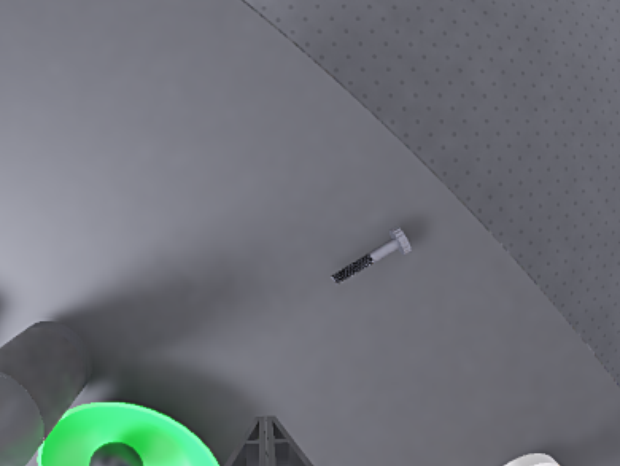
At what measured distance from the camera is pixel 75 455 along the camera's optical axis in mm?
293

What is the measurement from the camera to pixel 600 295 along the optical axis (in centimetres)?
116.2

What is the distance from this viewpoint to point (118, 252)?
28.9 cm

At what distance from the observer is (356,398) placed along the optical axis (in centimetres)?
32.3

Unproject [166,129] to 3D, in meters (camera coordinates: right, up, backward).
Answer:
(-0.091, 0.066, -0.282)

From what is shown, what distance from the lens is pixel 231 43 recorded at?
0.920 feet

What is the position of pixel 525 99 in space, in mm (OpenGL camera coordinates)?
(547, 325, -1058)

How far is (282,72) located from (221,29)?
4.9 cm

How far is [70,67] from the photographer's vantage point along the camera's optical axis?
268 mm

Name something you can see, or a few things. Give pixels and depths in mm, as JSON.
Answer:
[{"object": "bolt", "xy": [375, 253], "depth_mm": 297}, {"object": "bottle", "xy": [5, 407], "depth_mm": 186}]

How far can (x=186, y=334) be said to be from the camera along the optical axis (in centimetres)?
30.2

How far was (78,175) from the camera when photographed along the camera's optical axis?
0.914ft
